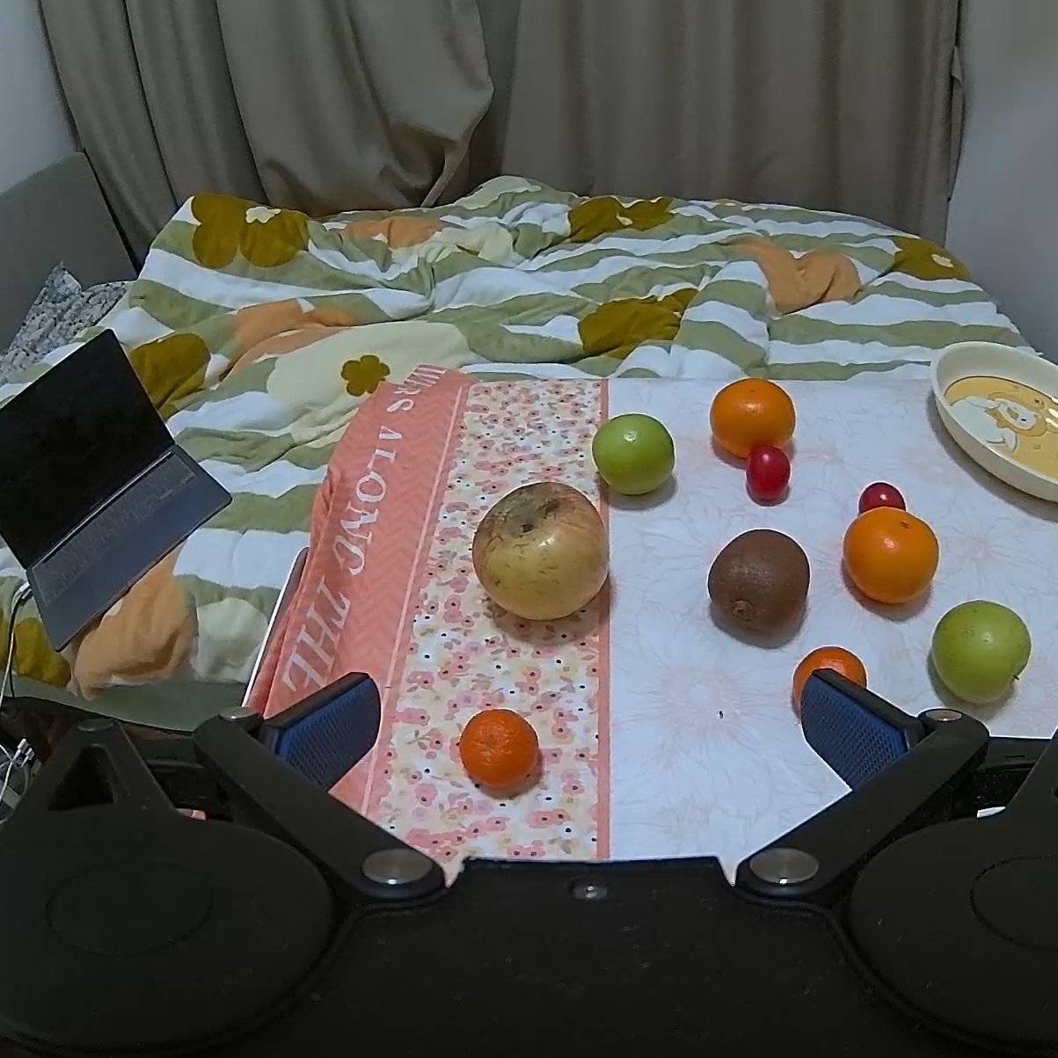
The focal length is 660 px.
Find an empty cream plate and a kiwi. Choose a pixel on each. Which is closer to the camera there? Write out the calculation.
Empty cream plate: at (1036, 421), depth ≈ 47.2 cm
Kiwi: at (757, 586), depth ≈ 32.6 cm
Depths: 32.6 < 47.2
Closer: kiwi
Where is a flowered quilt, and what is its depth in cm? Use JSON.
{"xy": [502, 286], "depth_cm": 98.6}
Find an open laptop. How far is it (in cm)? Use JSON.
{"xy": [91, 488], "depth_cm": 70.9}
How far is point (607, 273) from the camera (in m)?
1.042
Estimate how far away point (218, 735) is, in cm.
8.6
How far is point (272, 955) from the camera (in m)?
0.044
